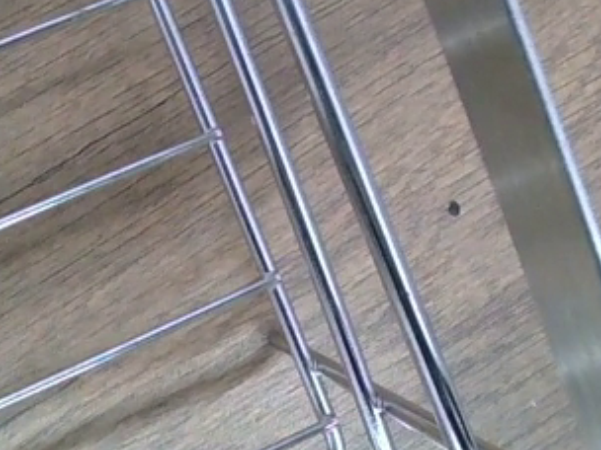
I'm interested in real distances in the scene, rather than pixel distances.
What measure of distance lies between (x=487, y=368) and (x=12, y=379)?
0.110m

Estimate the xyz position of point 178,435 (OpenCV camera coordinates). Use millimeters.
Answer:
(-28, 47, 176)

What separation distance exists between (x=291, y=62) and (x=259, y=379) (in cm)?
7.3

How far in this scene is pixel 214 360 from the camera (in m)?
0.176

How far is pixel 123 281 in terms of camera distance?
0.169 m

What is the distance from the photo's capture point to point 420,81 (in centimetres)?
17.8

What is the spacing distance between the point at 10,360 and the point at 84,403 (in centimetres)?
1.9

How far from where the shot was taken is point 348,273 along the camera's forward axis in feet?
0.591

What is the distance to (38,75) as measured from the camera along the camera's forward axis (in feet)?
0.525

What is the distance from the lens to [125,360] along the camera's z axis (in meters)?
0.172

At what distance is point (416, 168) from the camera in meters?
0.181

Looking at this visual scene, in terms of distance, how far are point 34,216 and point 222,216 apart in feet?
0.134

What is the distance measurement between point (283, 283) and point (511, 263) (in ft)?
0.183

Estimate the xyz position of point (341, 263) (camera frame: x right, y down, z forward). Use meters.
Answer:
(0.009, 0.009, 0.179)

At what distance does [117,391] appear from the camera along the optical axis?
17.2cm

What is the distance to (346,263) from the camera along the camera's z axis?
18.0cm

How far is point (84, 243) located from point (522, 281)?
4.08 inches

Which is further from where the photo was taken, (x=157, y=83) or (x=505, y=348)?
(x=505, y=348)

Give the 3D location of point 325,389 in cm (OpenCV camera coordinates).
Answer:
(0.5, 3.8, 18.2)

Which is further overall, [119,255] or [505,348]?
[505,348]
